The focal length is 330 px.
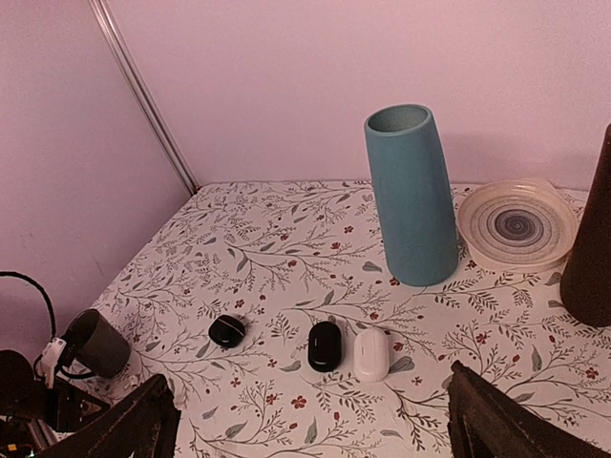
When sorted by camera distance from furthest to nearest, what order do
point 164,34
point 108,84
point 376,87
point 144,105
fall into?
1. point 144,105
2. point 108,84
3. point 164,34
4. point 376,87

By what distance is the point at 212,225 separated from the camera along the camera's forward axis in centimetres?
70.0

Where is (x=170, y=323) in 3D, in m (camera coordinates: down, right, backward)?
(0.162, -0.229, -0.497)

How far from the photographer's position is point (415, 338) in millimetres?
346

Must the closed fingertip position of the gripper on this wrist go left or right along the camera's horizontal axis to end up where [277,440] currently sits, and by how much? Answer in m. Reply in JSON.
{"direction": "left", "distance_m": 0.033}

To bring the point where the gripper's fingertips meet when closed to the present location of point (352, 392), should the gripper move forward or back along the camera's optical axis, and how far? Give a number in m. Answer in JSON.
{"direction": "forward", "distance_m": 0.228}

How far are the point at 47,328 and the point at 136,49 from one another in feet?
2.360

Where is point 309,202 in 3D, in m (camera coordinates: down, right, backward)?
(-0.048, 0.006, -0.636)

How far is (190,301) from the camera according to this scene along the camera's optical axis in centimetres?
52.4

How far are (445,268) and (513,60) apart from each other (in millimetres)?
310

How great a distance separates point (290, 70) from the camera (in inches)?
21.27

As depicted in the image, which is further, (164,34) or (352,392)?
(164,34)

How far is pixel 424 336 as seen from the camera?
344 mm

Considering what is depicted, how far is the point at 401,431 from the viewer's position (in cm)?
26.9

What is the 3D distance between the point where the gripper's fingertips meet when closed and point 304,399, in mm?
277

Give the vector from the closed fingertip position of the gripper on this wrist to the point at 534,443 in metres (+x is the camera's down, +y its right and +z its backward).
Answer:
(-0.005, 0.049, 0.045)

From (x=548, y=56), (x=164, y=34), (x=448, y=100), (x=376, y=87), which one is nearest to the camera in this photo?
(x=548, y=56)

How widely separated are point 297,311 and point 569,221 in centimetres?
41.5

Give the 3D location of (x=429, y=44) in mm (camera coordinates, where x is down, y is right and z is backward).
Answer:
(-267, 179, -401)

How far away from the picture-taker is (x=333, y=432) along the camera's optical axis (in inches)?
11.43

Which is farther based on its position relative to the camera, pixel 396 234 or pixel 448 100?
pixel 448 100

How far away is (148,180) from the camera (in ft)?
2.654

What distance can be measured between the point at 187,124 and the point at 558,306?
2.768 ft

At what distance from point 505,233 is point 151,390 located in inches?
17.89

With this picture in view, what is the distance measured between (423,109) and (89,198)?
74.5 centimetres

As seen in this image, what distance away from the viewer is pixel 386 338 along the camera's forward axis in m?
0.341

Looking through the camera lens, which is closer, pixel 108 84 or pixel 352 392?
pixel 352 392
